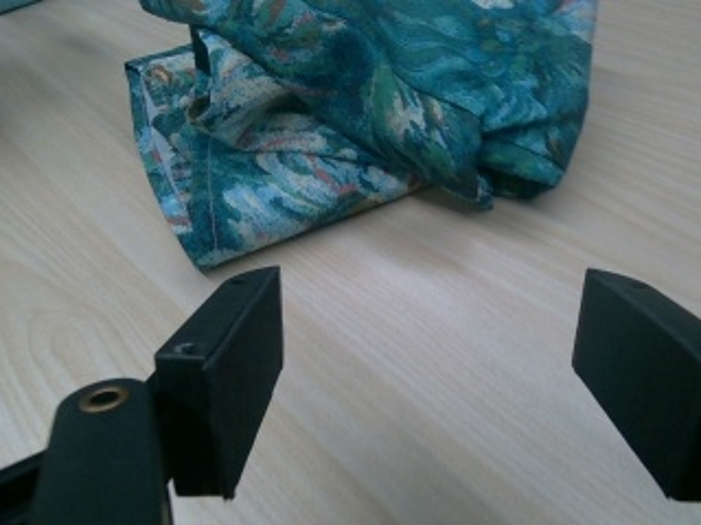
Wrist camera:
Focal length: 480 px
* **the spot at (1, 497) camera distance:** 6.1 cm
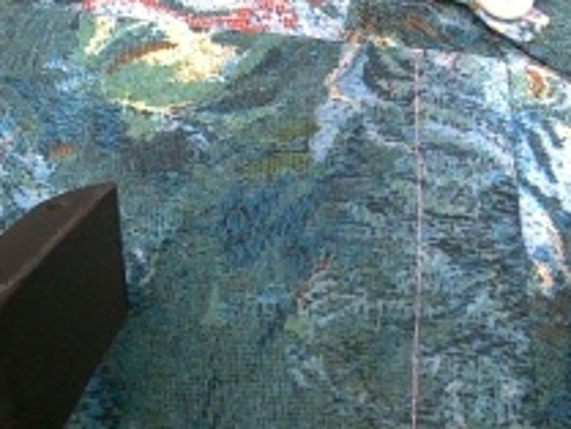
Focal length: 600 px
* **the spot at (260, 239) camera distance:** 9.3 cm
